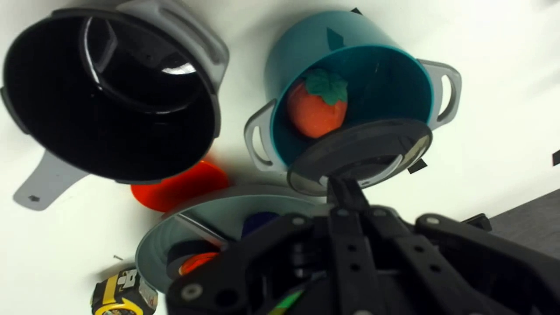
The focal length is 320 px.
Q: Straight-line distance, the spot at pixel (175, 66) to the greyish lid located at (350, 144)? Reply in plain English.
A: Straight-line distance, the spot at pixel (175, 66) to the greyish lid located at (350, 144): 15.0 centimeters.
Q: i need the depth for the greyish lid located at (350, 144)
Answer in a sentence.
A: The distance from the camera to the greyish lid located at (350, 144) is 21.1 centimeters.
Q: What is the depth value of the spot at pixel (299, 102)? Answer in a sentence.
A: The estimated depth of the spot at pixel (299, 102) from the camera is 24.8 centimeters.
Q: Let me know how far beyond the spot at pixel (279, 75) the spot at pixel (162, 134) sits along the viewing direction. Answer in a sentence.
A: The depth gap between the spot at pixel (279, 75) and the farther spot at pixel (162, 134) is 4.0 centimeters.
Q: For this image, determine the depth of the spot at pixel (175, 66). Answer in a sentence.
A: In camera coordinates, the spot at pixel (175, 66) has a depth of 25.4 centimeters.
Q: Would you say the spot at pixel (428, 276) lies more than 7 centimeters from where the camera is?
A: yes
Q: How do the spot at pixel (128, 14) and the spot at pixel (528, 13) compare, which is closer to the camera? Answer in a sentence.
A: Comparing the spot at pixel (128, 14) with the spot at pixel (528, 13), the nearer to the camera is the spot at pixel (128, 14).
